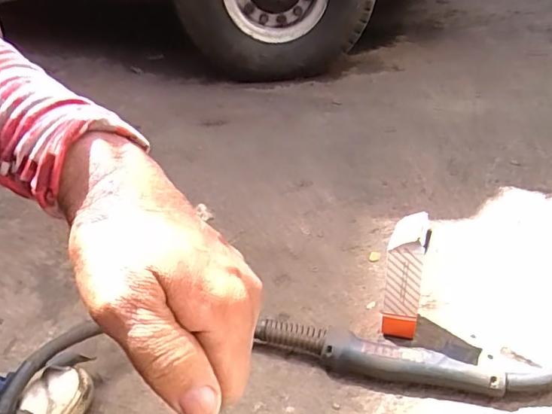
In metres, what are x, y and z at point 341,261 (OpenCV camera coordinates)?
(0.093, 0.077, 0.738)

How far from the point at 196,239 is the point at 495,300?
1.687 feet

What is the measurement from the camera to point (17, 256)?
0.798 m

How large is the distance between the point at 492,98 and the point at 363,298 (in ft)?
2.499

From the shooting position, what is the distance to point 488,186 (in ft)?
2.850

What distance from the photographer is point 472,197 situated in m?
0.846

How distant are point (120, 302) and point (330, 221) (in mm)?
635

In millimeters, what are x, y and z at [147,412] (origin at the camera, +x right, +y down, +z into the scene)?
(-134, 213, 542)

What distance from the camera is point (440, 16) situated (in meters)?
1.869

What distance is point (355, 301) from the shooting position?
2.171 ft

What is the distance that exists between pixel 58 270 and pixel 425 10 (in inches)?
64.68

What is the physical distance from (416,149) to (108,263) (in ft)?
2.813

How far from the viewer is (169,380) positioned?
20.5cm

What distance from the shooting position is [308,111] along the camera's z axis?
1211 mm

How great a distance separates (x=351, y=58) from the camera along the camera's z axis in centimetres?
157.0

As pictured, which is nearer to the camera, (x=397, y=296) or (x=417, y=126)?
(x=397, y=296)

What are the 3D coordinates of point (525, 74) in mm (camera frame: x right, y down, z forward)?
(635, -337, 1328)

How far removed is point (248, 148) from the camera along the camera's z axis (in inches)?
43.33

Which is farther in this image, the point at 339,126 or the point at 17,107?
the point at 339,126

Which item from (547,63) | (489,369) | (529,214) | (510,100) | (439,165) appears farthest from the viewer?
(547,63)

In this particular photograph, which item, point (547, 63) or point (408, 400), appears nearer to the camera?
point (408, 400)

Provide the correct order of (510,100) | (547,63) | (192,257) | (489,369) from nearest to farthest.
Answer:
(192,257), (489,369), (510,100), (547,63)

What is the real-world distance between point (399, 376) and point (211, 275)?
38.0 cm
